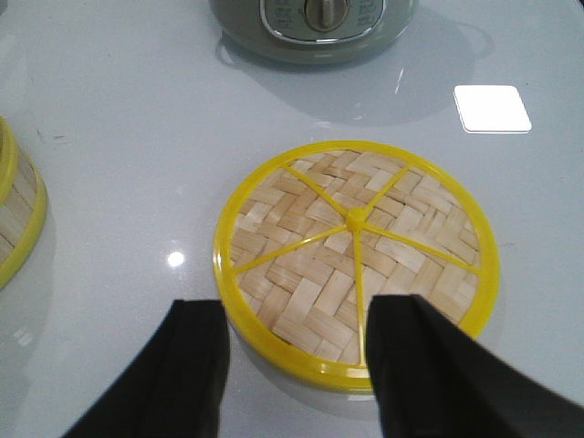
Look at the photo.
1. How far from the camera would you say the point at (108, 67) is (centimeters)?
approximately 51.5 centimeters
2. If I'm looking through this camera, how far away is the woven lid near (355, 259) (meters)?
approximately 0.317 meters
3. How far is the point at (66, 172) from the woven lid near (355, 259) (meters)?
approximately 0.283 meters
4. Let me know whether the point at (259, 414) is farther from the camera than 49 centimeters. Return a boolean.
false
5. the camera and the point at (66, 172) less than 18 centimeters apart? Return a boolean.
false
